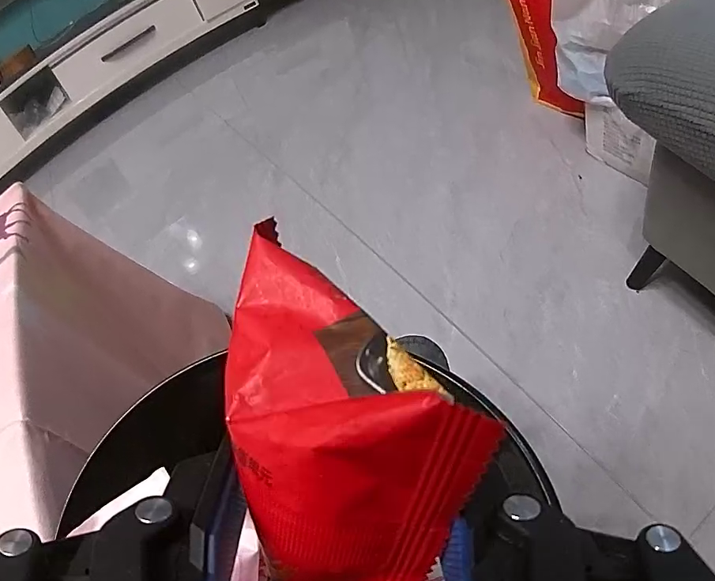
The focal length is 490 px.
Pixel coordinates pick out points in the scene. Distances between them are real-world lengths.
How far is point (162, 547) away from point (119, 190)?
137.1cm

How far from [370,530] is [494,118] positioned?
40.11 inches

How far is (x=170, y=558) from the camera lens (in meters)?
0.068

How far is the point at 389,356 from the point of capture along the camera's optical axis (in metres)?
0.087

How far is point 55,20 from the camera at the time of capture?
4.781 feet

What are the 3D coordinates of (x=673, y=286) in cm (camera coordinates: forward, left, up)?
(61.8, -47.3, 0.7)

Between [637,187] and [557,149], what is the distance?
0.181 m

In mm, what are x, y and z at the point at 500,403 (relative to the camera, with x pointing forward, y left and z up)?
(601, -186, -145)

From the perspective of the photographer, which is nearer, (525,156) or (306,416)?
(306,416)

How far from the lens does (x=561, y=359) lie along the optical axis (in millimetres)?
611

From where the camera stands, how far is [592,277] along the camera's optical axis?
671 millimetres

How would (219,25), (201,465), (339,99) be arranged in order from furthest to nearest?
1. (219,25)
2. (339,99)
3. (201,465)

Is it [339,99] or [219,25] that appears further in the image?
[219,25]

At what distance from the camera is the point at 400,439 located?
0.071 meters

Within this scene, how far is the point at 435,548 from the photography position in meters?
0.082

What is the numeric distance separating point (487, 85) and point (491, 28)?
358 millimetres

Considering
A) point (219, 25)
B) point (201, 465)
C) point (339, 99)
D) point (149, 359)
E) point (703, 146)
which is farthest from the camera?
point (219, 25)

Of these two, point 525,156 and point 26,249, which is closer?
point 26,249

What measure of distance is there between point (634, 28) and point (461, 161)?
50.4cm

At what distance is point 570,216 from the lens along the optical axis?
752 millimetres

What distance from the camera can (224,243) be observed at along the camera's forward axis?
94.7 cm

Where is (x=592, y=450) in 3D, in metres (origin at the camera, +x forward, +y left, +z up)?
(0.525, -0.289, -0.194)

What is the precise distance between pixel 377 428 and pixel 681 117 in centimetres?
43.1
